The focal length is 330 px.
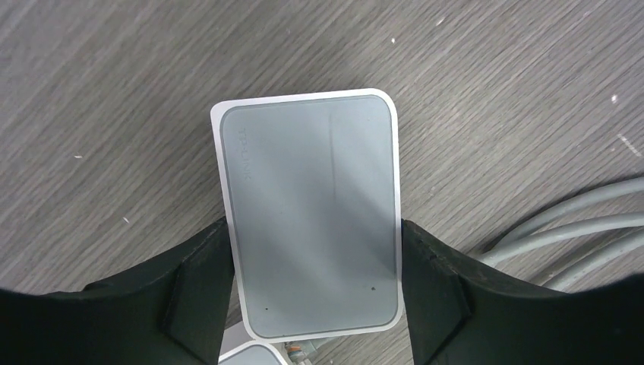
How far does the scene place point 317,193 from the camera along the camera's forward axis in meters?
0.127

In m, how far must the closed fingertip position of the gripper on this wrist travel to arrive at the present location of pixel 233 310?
0.069

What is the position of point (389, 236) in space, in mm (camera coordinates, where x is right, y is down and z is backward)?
(28, 21, -132)

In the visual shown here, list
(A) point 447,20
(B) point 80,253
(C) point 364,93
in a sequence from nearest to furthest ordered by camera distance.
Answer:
(C) point 364,93, (A) point 447,20, (B) point 80,253

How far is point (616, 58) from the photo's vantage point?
5.80 inches

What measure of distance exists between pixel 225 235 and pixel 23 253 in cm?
11.7

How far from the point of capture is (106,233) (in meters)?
0.160

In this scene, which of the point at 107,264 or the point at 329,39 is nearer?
the point at 329,39

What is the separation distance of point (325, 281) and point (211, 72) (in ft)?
0.337

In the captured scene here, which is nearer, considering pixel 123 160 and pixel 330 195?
pixel 330 195

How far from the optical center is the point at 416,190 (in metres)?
0.159

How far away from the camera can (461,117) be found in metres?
0.152

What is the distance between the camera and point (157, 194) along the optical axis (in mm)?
156

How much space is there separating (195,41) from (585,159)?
190 millimetres

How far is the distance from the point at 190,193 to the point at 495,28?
0.517ft

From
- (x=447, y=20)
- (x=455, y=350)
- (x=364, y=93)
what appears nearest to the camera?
(x=455, y=350)

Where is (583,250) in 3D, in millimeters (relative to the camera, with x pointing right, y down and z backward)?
(137, 34, -170)

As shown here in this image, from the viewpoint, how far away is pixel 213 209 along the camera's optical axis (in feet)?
0.520

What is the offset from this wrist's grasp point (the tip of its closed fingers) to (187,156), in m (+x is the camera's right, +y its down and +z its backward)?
(-0.060, -0.031, -0.003)

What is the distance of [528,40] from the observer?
0.474 feet

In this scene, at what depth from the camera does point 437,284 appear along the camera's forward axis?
0.306 feet

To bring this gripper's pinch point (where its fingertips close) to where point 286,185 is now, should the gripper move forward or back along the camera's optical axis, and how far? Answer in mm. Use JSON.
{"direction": "back", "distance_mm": 23}

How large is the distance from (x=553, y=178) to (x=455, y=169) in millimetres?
50

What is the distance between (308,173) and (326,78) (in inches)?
1.89

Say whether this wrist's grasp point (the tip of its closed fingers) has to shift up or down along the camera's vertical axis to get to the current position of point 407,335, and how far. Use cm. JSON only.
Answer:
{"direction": "down", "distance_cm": 6.5}

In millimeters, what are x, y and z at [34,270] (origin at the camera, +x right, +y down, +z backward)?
(-144, 43, -163)

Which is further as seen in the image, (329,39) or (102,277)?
(102,277)
